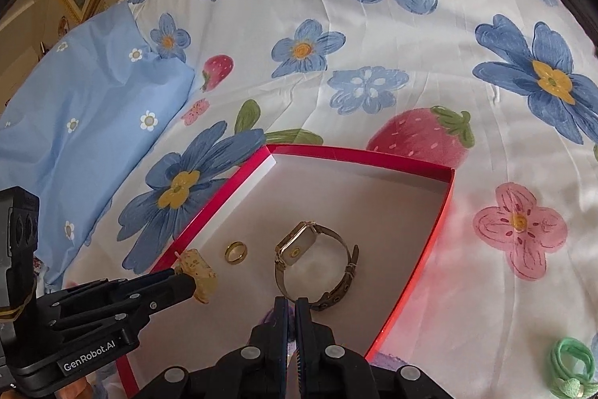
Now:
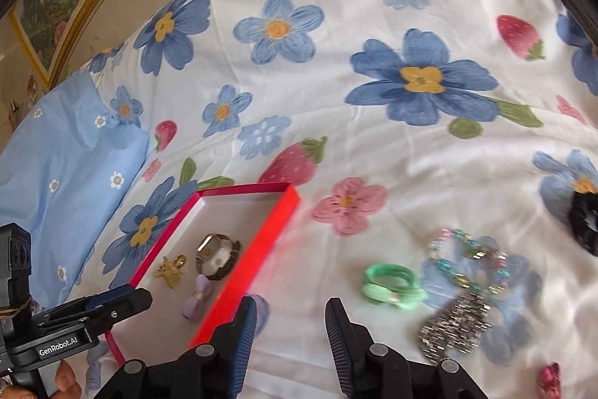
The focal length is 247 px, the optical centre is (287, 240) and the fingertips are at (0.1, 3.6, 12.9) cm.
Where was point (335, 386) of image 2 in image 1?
out of view
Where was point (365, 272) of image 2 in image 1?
[555, 348]
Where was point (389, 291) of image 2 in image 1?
[579, 384]
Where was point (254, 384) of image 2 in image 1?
out of view
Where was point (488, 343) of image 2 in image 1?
out of view
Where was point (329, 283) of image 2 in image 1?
[509, 356]
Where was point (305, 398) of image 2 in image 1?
out of view
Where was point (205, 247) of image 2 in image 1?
[292, 244]
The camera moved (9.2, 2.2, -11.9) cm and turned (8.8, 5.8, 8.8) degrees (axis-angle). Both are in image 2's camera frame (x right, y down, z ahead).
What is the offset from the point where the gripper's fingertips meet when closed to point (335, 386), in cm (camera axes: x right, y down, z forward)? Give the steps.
Match in image 1: out of view, so can't triangulate
Depth by eye ≈ 14.5 cm
Right of the camera ≈ 3.3 cm
Down from the camera ≈ 10.0 cm
From the fingertips = (right, down, depth) - fingertips = (3.3, 10.0, 14.5) - (0.1, 3.6, 12.9) = (3.2, 6.4, 1.6) cm
Between the fingers? no
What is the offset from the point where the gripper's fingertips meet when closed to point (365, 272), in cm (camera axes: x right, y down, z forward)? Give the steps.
Match in image 1: (555, 348)
Lens distortion: too large to triangulate
Depth by eye ≈ 18.7 cm
Right of the camera ≈ 6.1 cm
Down from the camera ≈ 2.6 cm
From the fingertips = (right, down, depth) - fingertips = (6.1, 2.6, 18.7) - (0.1, 3.6, 12.9) = (6.0, -1.0, 5.8) cm
Between the fingers? no
